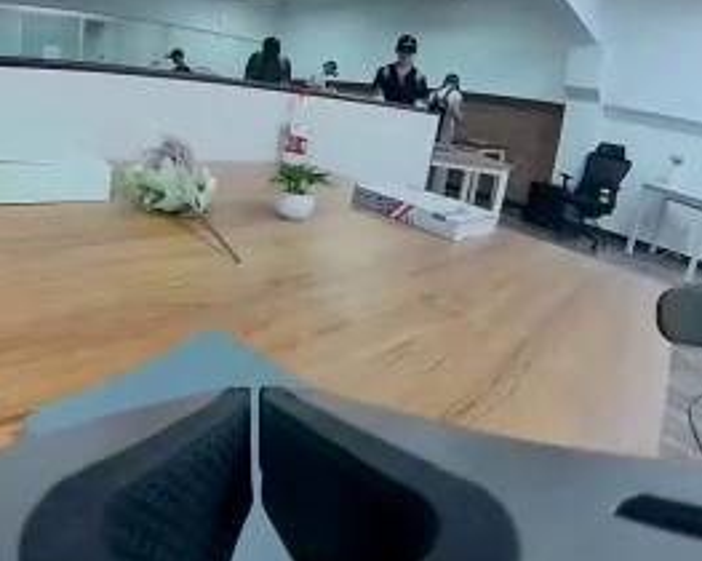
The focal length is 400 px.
Give me the depth of the notebook at (177, 383).
1) 364 mm
2) 235 mm
=> 2)
The surface at (257, 313) further away than the surface at (385, 166)?
1) Yes
2) No
=> 2)
Please tell me the depth of the surface at (142, 244) as seen from the camera.
1) 923 mm
2) 425 mm
=> 2)
Between the notebook at (177, 383) and the surface at (60, 268), how far is it?
1) 113 mm
2) 211 mm
=> 2)
How far back from the lens is the surface at (28, 423)?
1) 174 mm
2) 410 mm
3) 630 mm
4) 267 mm
=> 1)
How far back from the lens is the surface at (617, 110)?
1) 9296 mm
2) 20416 mm
3) 44839 mm
4) 4232 mm
=> 4)
Which is the more faraway one, the surface at (137, 223) or the surface at (60, 268)?
1) the surface at (137, 223)
2) the surface at (60, 268)
=> 1)
